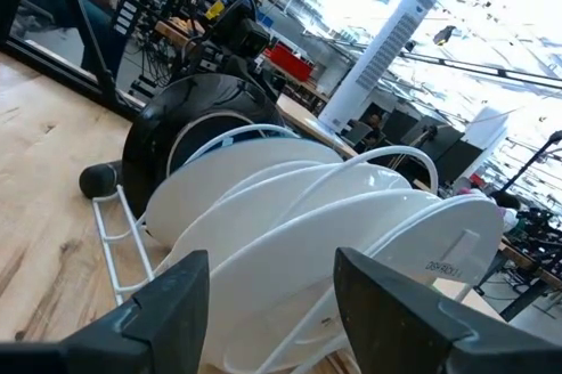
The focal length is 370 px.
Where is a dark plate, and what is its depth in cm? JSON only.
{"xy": [219, 96], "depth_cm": 39.3}
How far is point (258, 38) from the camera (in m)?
0.594
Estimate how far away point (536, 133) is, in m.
4.432
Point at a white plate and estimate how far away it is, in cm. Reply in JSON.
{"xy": [204, 178], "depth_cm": 30.8}
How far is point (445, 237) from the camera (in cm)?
22.0
